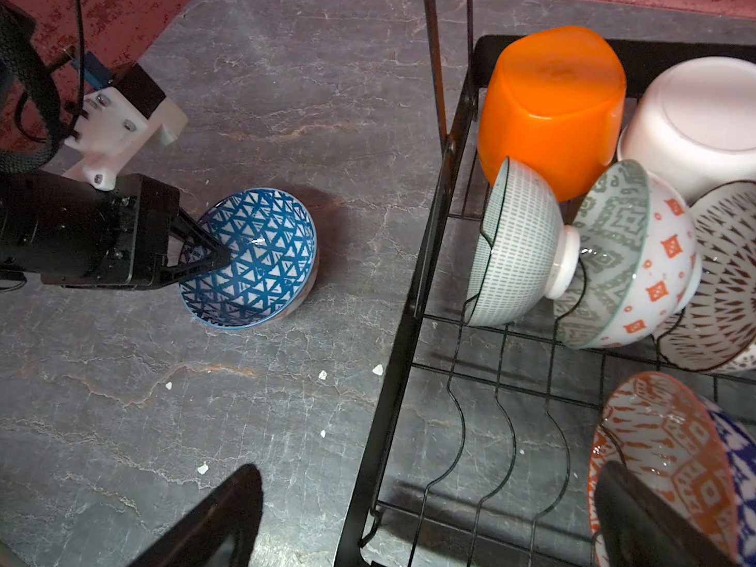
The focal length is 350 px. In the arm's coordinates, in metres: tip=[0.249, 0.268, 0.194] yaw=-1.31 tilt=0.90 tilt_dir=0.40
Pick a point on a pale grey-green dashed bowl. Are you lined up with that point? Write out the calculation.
Pale grey-green dashed bowl: pixel (519, 248)
Spot straight below the gripper: (462, 464)
Error right in the image ≈ 0.045 m
Error up in the image ≈ 0.106 m
Image right, in the arm's axes = (cos(yaw), sin(yaw)) = (cos(-1.31), sin(-1.31)) = (0.258, -0.966)
Image up, in the arm's axes = (-sin(yaw), cos(yaw)) = (0.966, 0.258)
Move = error right * image right + error up * image up = 0.045 * (0.258, -0.966) + 0.106 * (0.966, 0.258) = (0.114, -0.016) m
Goal = tip + move = (0.249, 0.268) + (0.114, -0.016) = (0.363, 0.252) m
Distance to move = sqrt(0.114^2 + (-0.016)^2) = 0.115 m
Lined up (within 0.02 m)? 0.115 >= 0.02, so no
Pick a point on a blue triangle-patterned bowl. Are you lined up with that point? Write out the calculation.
Blue triangle-patterned bowl: pixel (256, 254)
Spot straight below the gripper: (462, 464)
Error right in the image ≈ -0.176 m
Error up in the image ≈ 0.165 m
Image right, in the arm's axes = (cos(yaw), sin(yaw)) = (cos(-1.31), sin(-1.31)) = (0.258, -0.966)
Image up, in the arm's axes = (-sin(yaw), cos(yaw)) = (0.966, 0.258)
Move = error right * image right + error up * image up = -0.176 * (0.258, -0.966) + 0.165 * (0.966, 0.258) = (0.114, 0.213) m
Goal = tip + move = (0.249, 0.268) + (0.114, 0.213) = (0.363, 0.481) m
Distance to move = sqrt(0.114^2 + 0.213^2) = 0.242 m
Lined up (within 0.02 m)? 0.242 >= 0.02, so no
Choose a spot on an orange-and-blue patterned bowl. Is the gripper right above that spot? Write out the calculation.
Orange-and-blue patterned bowl: pixel (686, 468)
Spot straight below the gripper: (462, 464)
Error right in the image ≈ 0.137 m
Error up in the image ≈ -0.001 m
Image right, in the arm's axes = (cos(yaw), sin(yaw)) = (cos(-1.31), sin(-1.31)) = (0.258, -0.966)
Image up, in the arm's axes = (-sin(yaw), cos(yaw)) = (0.966, 0.258)
Move = error right * image right + error up * image up = 0.137 * (0.258, -0.966) + (-0.001) * (0.966, 0.258) = (0.034, -0.133) m
Goal = tip + move = (0.249, 0.268) + (0.034, -0.133) = (0.283, 0.135) m
Distance to move = sqrt(0.034^2 + (-0.133)^2) = 0.137 m
Lined up (within 0.02 m)? 0.137 >= 0.02, so no
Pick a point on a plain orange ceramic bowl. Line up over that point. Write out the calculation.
Plain orange ceramic bowl: pixel (551, 103)
Spot straight below the gripper: (462, 464)
Error right in the image ≈ 0.079 m
Error up in the image ≈ 0.212 m
Image right, in the arm's axes = (cos(yaw), sin(yaw)) = (cos(-1.31), sin(-1.31)) = (0.258, -0.966)
Image up, in the arm's axes = (-sin(yaw), cos(yaw)) = (0.966, 0.258)
Move = error right * image right + error up * image up = 0.079 * (0.258, -0.966) + 0.212 * (0.966, 0.258) = (0.225, -0.022) m
Goal = tip + move = (0.249, 0.268) + (0.225, -0.022) = (0.474, 0.246) m
Distance to move = sqrt(0.225^2 + (-0.022)^2) = 0.226 m
Lined up before moving (within 0.02 m)? 0.226 >= 0.02, so no
